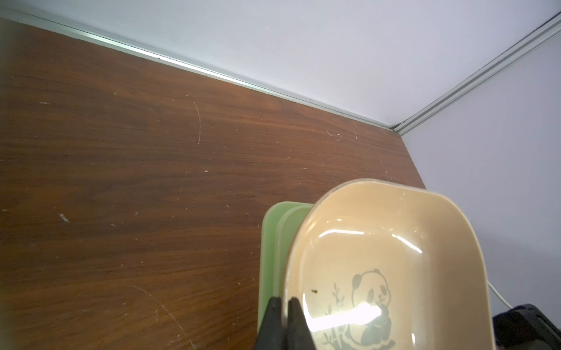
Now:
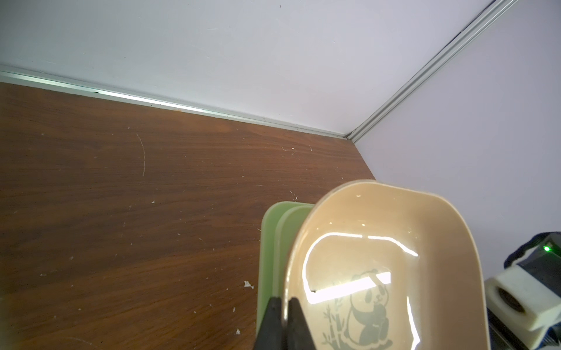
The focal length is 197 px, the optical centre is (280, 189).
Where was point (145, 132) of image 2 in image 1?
[200, 102]
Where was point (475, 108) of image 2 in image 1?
out of view
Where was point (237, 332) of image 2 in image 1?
hidden
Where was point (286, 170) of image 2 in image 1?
[330, 157]
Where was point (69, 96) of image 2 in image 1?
[137, 59]
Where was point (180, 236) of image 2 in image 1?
[229, 208]
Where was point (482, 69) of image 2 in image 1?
out of view
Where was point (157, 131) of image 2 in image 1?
[211, 102]
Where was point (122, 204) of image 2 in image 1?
[179, 169]
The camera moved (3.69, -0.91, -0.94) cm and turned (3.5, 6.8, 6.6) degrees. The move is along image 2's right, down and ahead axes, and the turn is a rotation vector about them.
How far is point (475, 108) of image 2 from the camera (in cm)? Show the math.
In image 1: out of view, so can't triangulate
Estimated depth: about 54.0 cm
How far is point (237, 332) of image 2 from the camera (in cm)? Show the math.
In image 1: hidden, so can't triangulate
Estimated depth: about 24.1 cm
